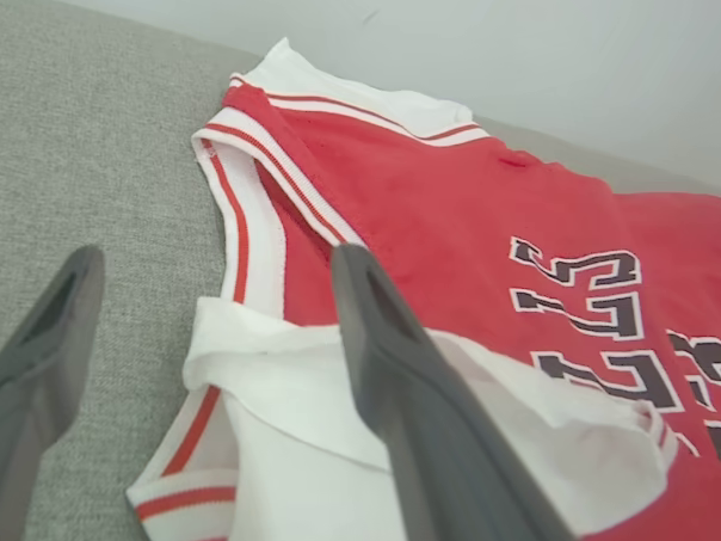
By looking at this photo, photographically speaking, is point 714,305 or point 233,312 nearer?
point 233,312

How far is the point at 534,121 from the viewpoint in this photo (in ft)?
2.253

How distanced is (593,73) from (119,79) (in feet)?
1.839

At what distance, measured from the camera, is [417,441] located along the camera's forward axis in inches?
3.08

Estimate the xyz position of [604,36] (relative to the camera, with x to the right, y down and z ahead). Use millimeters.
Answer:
(242, -238, 642)

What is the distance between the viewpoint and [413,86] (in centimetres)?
60.7

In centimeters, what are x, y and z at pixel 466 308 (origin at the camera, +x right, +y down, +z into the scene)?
(3.9, 1.4, 23.6)

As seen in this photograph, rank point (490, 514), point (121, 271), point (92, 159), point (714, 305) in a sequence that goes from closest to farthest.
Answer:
point (490, 514)
point (121, 271)
point (92, 159)
point (714, 305)

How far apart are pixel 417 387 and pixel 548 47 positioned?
24.52 inches

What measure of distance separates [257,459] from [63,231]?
0.096 metres

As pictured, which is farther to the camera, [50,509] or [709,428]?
[709,428]

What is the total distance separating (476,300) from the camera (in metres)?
0.242

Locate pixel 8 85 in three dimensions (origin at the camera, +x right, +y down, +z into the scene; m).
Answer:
(-0.142, -0.077, 0.207)

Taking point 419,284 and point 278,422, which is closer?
point 278,422

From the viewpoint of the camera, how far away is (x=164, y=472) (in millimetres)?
138

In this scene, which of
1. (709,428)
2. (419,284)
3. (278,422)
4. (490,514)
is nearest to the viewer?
(490,514)

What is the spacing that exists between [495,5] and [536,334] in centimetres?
43.3

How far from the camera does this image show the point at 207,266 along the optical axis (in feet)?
0.627

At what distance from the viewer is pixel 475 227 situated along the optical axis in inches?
11.10

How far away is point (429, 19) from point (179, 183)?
0.423m

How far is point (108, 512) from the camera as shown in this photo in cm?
12.6

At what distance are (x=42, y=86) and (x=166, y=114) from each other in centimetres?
5.5

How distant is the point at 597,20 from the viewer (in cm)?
62.5
